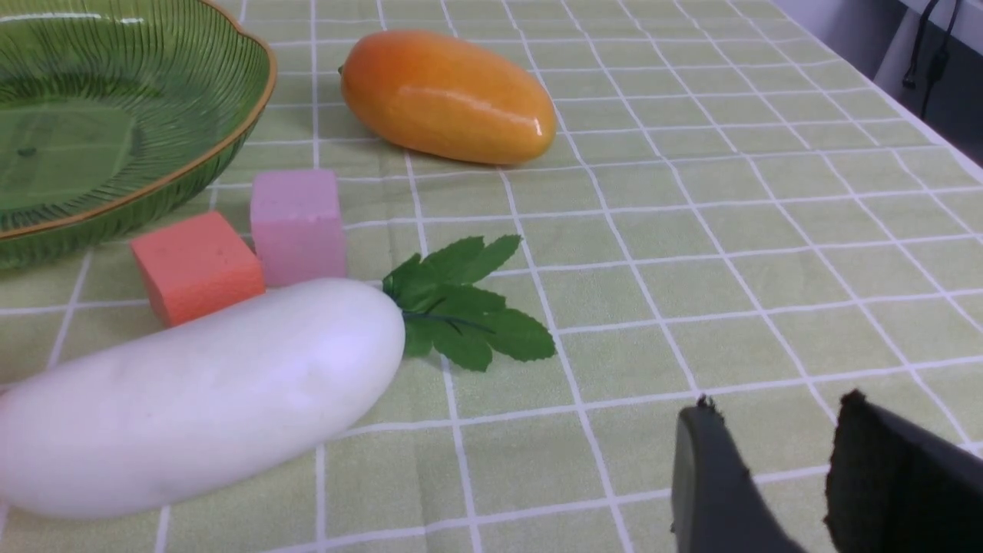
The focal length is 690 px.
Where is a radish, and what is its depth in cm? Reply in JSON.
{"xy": [192, 400], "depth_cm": 19.8}
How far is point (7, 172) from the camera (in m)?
0.342
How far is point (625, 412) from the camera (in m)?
0.267
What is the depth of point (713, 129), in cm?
42.9
